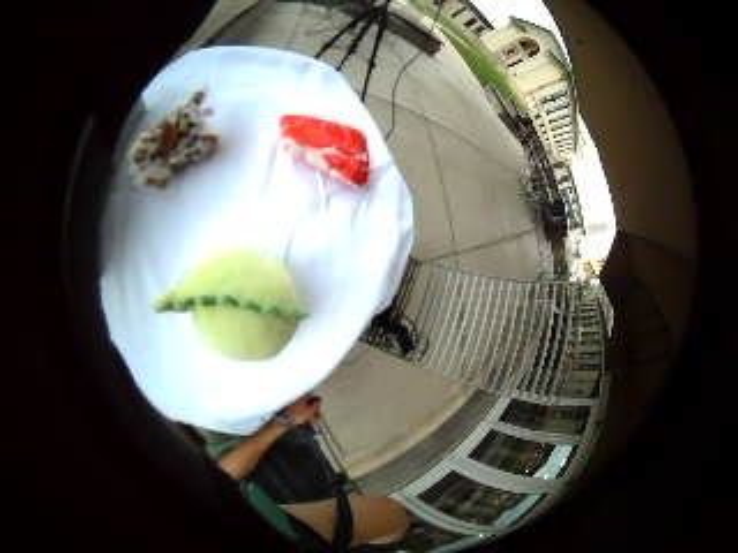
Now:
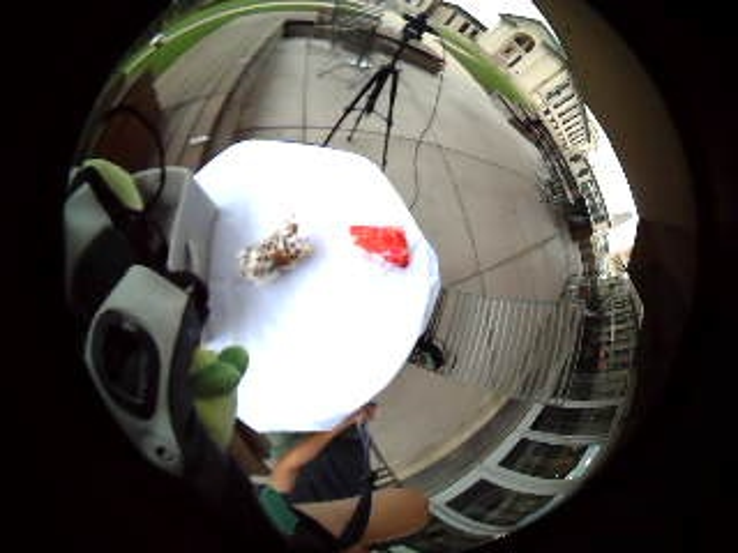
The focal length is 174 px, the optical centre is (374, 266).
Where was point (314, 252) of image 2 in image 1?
[229, 146]
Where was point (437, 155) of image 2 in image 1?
[421, 127]
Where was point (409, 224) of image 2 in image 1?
[375, 136]
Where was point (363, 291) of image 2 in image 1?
[289, 206]
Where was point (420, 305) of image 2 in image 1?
[384, 246]
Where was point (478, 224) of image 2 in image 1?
[457, 203]
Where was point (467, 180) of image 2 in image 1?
[449, 158]
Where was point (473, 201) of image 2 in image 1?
[454, 179]
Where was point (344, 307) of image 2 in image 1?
[253, 228]
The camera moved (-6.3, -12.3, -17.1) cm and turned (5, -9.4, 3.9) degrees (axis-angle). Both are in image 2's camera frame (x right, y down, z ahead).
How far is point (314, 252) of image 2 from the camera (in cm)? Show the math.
Same point in image 1: (229, 146)
Lens distortion: too large to triangulate
Depth by eye ≈ 40.7 cm
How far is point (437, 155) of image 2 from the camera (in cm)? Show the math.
Same point in image 1: (421, 127)
Lens distortion: too large to triangulate
Depth by eye ≈ 172.0 cm
